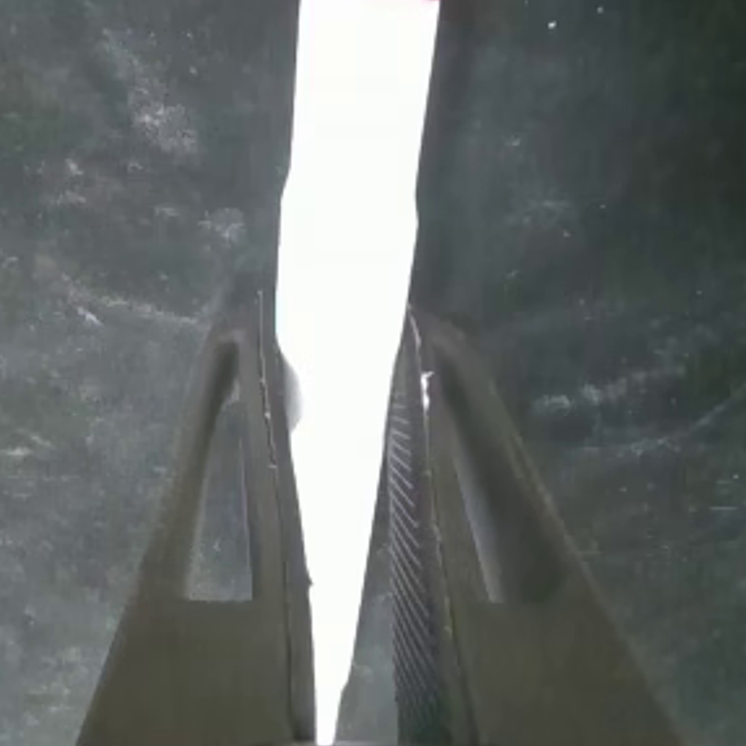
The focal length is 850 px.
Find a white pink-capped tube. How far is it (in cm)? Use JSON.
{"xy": [357, 235], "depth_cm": 10.3}
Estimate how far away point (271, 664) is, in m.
0.079
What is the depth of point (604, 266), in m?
0.110
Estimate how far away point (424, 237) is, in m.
0.107
